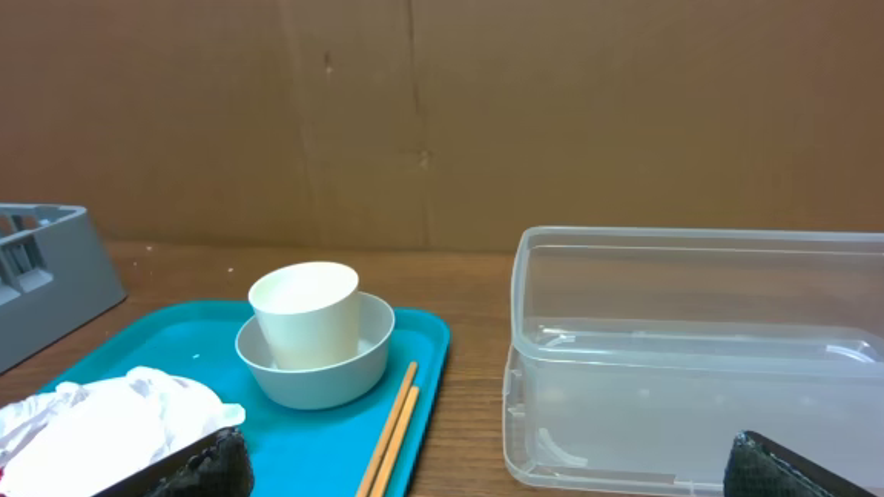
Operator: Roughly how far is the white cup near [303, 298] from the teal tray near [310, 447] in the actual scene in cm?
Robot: 10.3
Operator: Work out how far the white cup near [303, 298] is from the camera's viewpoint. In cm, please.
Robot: 34.9
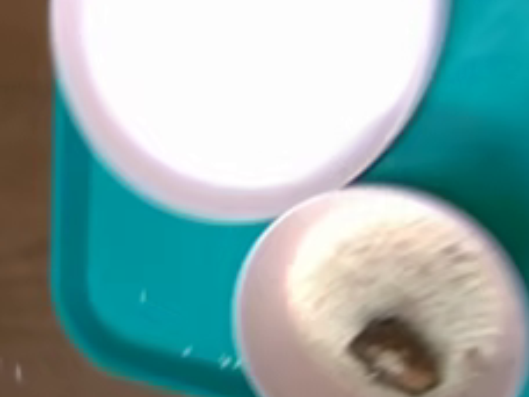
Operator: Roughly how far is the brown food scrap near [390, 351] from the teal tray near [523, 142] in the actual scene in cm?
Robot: 10.4
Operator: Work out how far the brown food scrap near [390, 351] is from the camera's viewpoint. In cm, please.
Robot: 33.1
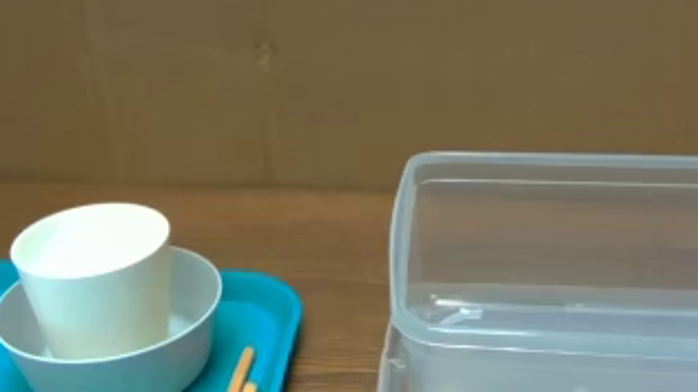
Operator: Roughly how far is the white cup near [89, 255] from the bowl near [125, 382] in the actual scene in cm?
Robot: 6.4
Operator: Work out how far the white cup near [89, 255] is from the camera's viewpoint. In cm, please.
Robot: 34.9
